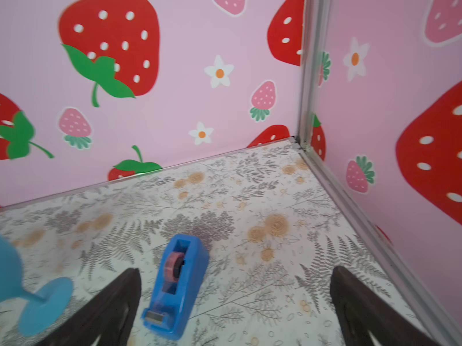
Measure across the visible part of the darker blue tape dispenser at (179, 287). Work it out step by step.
Actual size ≈ 6.2 cm
Edge pixels: (156, 279), (197, 293)
Size in the image = √((197 - 156)² + (293 - 279)²) = 43 px
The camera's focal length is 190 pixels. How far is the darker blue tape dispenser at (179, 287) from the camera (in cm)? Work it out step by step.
Distance = focal length · actual size / size in the image = 190 · 6.2 / 43 = 27.4 cm
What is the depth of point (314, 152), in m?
0.503
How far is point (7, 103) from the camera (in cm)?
39.7
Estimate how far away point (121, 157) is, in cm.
51.2
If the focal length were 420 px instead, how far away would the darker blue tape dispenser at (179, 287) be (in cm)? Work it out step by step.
Distance = focal length · actual size / size in the image = 420 · 6.2 / 43 = 60.6 cm
